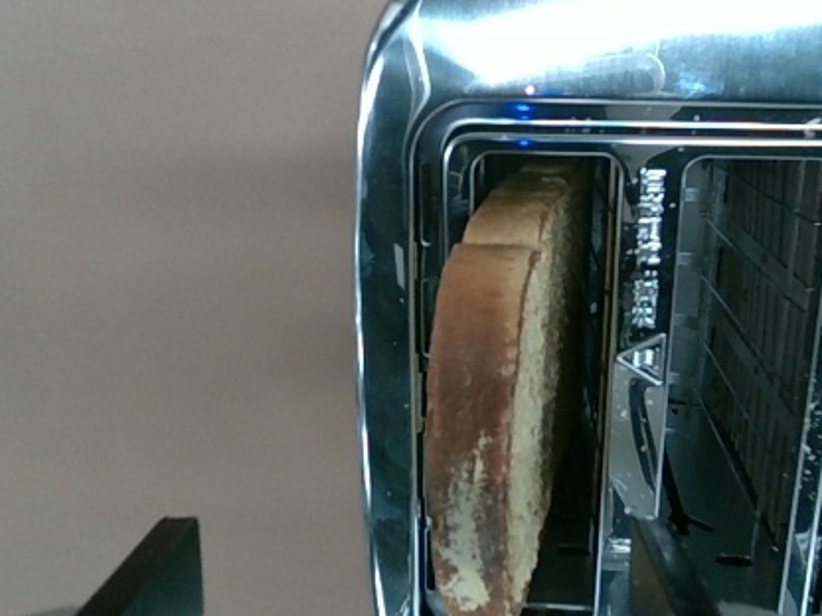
<question>For the tool to point directly at the bread slice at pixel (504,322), does it move up or down in the camera picture?</question>
<answer>Up.</answer>
<question>Give me the side offset to the bread slice, measured from the fingertips. Use cm. Roughly is fine.</question>
<answer>Right 2cm.</answer>
<question>What is the two-direction offset between the gripper axis and the toaster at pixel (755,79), in cm? Roughly is fine.</question>
<answer>Right 8cm, up 10cm.</answer>
<question>Tell me how much farther the gripper must advance to line up with the toaster. Use cm. Roughly is fine.</question>
<answer>2cm.</answer>
<question>distance camera the bread slice
Use cm. Roughly is fine.</question>
<answer>16cm.</answer>
